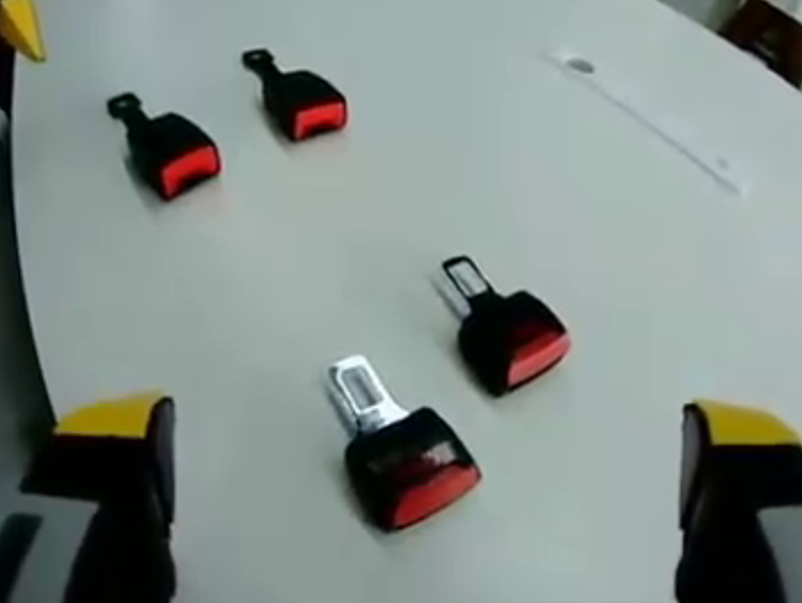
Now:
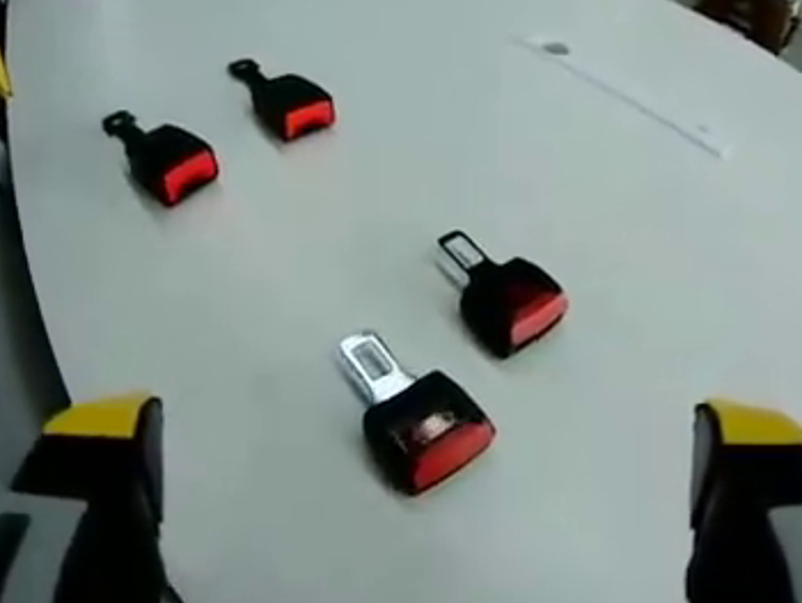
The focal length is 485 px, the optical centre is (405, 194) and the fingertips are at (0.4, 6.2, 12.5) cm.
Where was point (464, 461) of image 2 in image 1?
[446, 502]
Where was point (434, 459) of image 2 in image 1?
[416, 498]
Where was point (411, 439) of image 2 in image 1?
[394, 475]
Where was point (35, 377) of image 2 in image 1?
[17, 369]
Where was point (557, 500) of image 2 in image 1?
[539, 547]
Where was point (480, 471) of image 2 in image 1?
[463, 512]
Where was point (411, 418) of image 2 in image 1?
[396, 453]
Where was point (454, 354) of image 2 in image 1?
[447, 388]
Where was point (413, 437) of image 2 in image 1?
[396, 473]
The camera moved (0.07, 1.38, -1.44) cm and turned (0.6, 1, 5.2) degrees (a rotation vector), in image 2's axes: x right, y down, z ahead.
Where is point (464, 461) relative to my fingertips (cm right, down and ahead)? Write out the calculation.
In image 1: (446, 502)
Lens distortion: too large to triangulate
Depth: about 19.4 cm
Right of the camera: about 2.6 cm
Down from the camera: about 12.0 cm
From the fingertips = (right, down, depth) - fingertips = (2.6, 12.0, 19.4) - (0.4, 6.2, 12.5) = (2.2, 5.8, 6.9) cm
Would closing now pinch that exact spot? no
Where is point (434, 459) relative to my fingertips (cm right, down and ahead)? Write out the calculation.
In image 1: (416, 498)
Lens distortion: too large to triangulate
Depth: about 18.5 cm
Right of the camera: about 1.2 cm
Down from the camera: about 11.3 cm
From the fingertips = (right, down, depth) - fingertips = (1.2, 11.3, 18.5) - (0.4, 6.2, 12.5) = (0.8, 5.1, 6.0) cm
Would closing now pinch that exact spot? no
